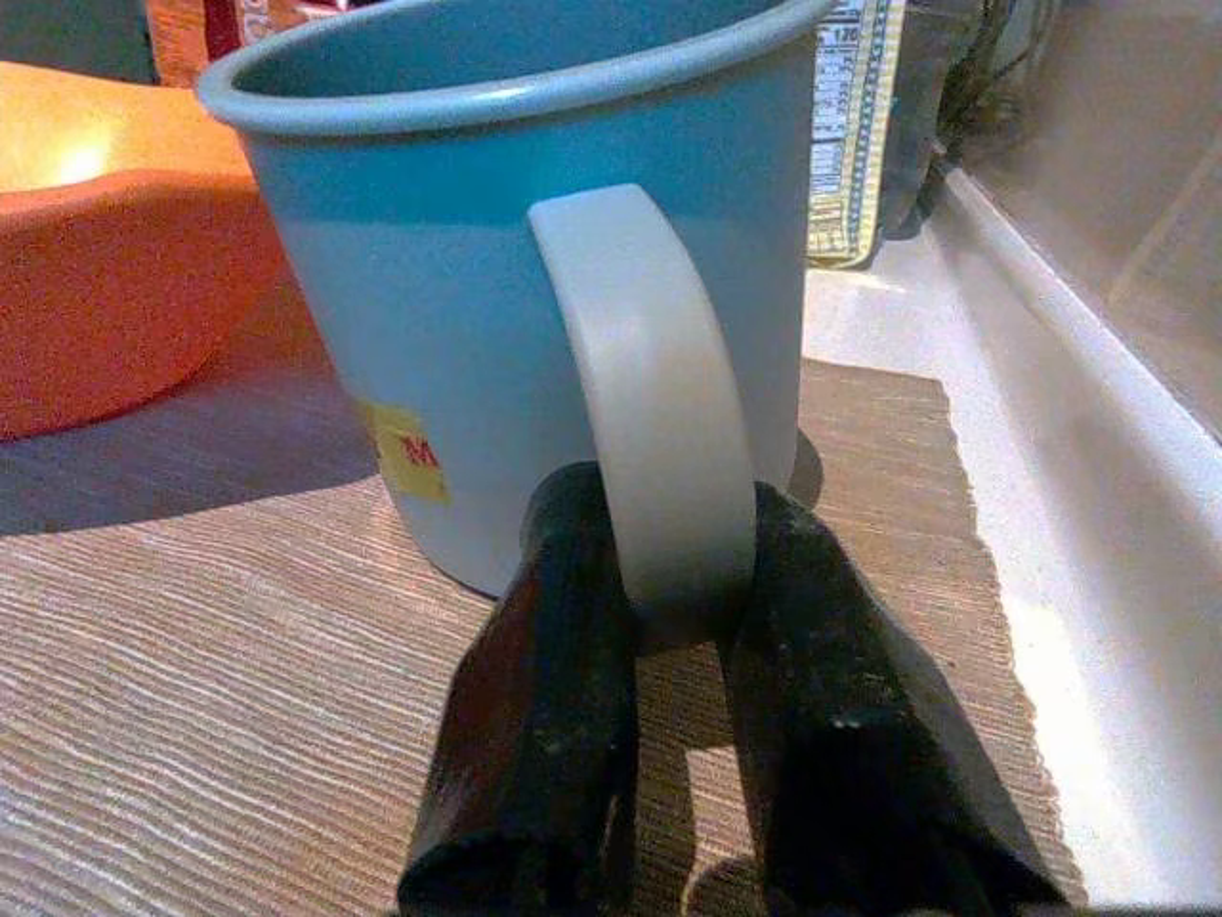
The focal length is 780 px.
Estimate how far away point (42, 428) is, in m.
0.152
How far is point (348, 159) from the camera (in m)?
0.083
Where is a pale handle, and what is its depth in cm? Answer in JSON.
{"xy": [650, 440], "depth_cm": 6.5}
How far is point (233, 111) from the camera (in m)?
0.086
